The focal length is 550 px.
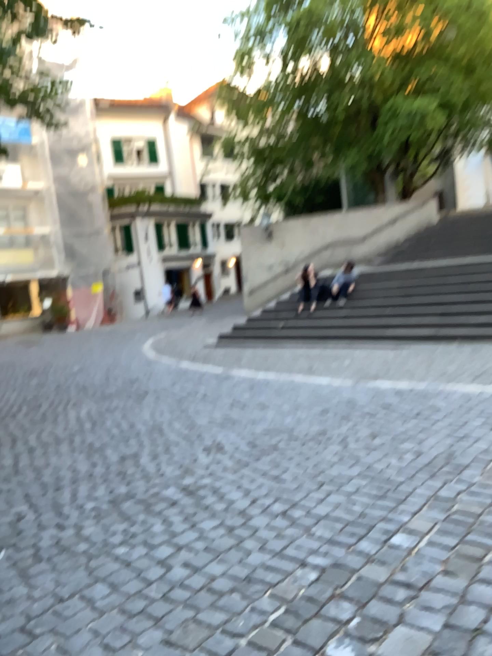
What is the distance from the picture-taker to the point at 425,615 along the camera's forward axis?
6.99ft

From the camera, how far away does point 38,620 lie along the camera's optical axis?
94.1 inches

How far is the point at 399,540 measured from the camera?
2.73 m

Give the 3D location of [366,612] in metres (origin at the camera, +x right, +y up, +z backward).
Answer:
(0.48, -1.16, -2.18)

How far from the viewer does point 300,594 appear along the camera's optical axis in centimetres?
235

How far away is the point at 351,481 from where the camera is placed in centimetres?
353

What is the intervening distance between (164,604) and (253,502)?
1.05 meters

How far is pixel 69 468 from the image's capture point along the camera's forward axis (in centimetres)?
448

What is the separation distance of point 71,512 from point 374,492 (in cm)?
193

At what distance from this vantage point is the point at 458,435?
169 inches

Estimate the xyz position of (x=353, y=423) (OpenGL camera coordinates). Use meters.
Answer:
(0.97, -0.91, -4.91)

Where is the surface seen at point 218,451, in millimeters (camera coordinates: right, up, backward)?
(-221, -1062, -4484)

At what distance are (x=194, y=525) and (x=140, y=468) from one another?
4.08ft

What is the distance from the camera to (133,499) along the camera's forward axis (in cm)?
364

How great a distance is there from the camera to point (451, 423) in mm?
4648

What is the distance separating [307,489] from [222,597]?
1.18 meters
